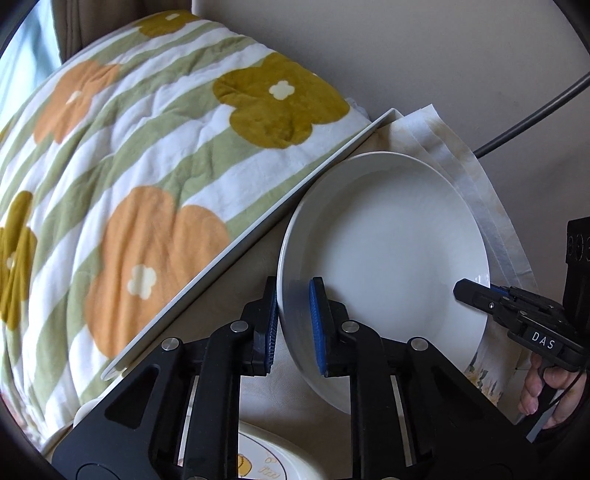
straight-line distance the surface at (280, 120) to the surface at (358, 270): 33.9 centimetres
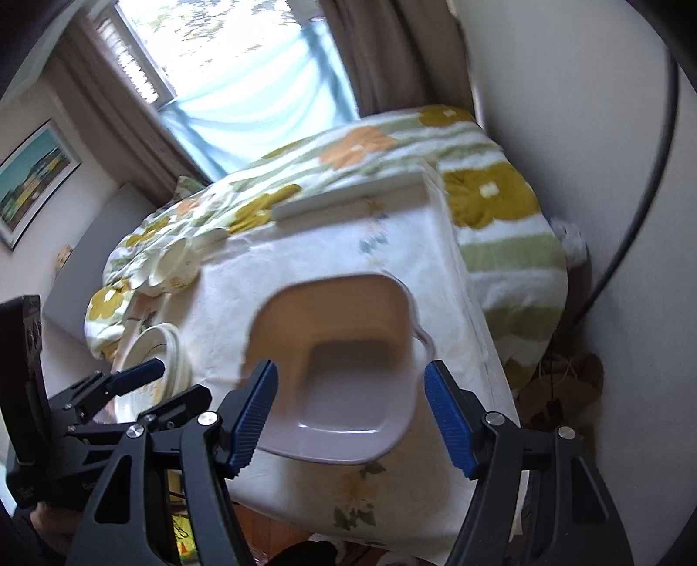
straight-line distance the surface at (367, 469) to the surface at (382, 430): 3.5 centimetres
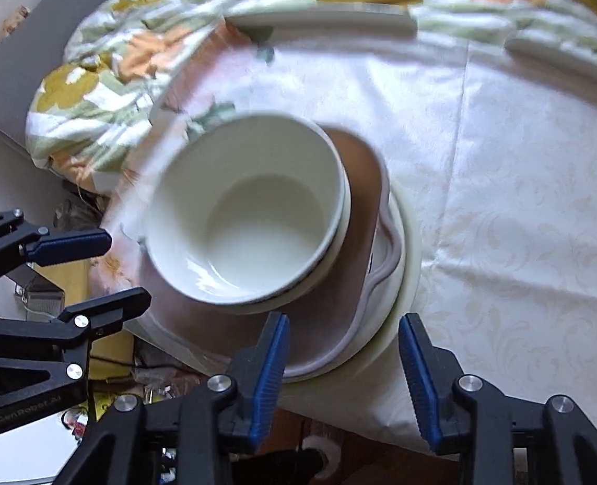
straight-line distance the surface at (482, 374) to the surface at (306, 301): 13.9 centimetres
